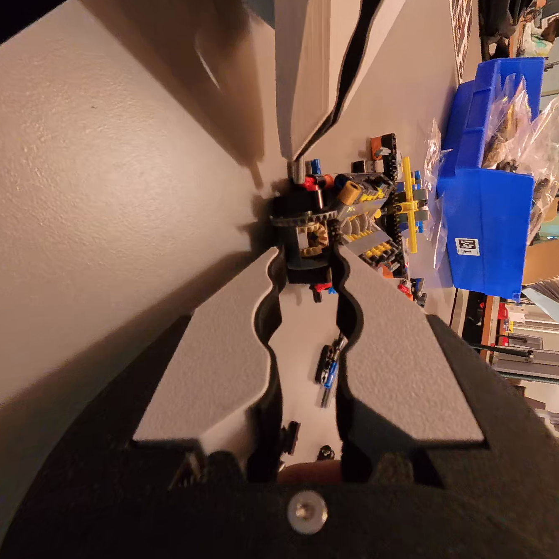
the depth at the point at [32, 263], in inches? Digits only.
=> 3.3
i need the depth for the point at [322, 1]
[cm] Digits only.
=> 8.8
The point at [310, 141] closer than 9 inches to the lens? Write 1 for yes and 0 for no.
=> 1
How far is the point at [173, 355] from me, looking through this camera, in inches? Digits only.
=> 3.3
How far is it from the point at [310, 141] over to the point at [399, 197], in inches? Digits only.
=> 5.3
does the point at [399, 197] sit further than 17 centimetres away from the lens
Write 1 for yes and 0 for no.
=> 1
